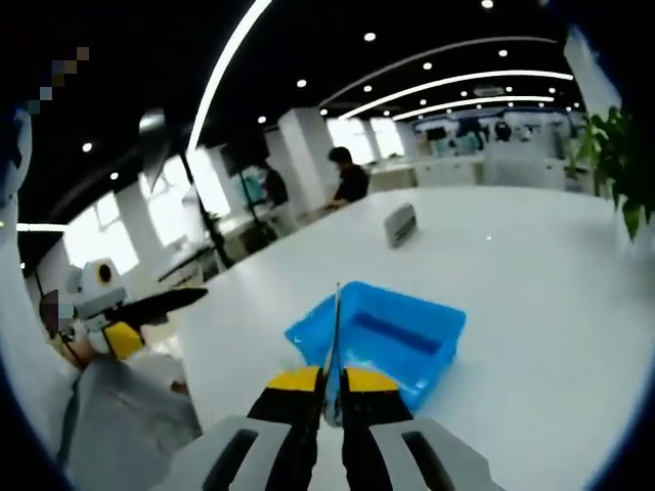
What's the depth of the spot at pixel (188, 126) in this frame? 2.427 metres
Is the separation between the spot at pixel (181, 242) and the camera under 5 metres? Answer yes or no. yes
